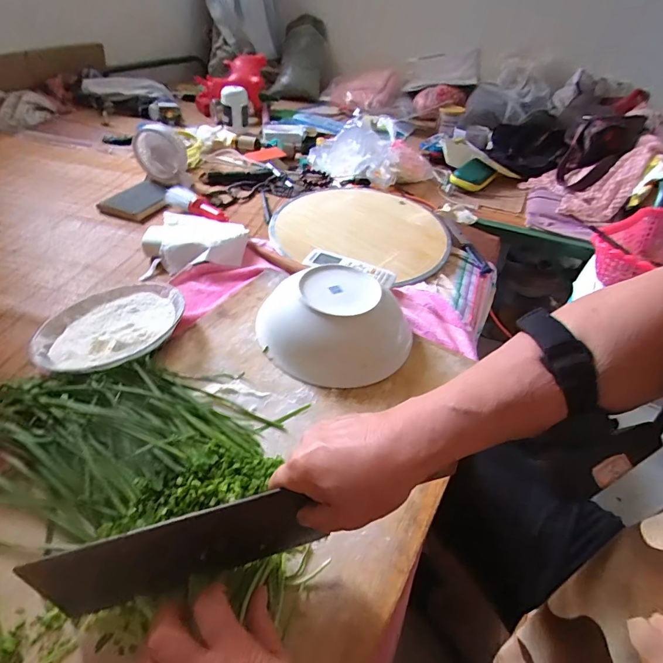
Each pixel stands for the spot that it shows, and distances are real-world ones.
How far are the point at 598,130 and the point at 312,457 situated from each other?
1204 millimetres

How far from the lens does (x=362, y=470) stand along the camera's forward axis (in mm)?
261

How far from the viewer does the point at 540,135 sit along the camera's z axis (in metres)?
1.31

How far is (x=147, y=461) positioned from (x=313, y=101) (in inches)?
70.55

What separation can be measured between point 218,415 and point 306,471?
195 millimetres

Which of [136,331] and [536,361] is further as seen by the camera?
[136,331]

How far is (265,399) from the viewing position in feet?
1.53

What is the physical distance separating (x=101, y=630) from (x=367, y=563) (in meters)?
0.21

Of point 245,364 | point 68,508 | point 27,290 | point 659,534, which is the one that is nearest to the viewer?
point 659,534

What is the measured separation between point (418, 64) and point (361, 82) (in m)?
0.26

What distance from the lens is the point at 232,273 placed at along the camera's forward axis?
646 mm

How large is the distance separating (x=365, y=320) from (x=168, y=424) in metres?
0.25

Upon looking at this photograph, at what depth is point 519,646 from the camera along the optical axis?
319mm

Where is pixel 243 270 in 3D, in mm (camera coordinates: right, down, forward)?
(-142, -98, 650)

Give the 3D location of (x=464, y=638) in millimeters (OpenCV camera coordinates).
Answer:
(212, 490, 644)

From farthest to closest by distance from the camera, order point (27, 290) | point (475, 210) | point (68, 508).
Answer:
1. point (475, 210)
2. point (27, 290)
3. point (68, 508)

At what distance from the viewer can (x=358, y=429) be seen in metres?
0.28

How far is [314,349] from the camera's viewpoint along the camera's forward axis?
1.598ft

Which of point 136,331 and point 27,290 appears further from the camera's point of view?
point 27,290

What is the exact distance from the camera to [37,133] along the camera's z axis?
43.36 inches

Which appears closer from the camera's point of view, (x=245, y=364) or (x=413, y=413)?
(x=413, y=413)

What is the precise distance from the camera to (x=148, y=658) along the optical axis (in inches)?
10.29

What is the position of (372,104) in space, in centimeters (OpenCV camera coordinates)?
(16.1, -88.6, 157.5)
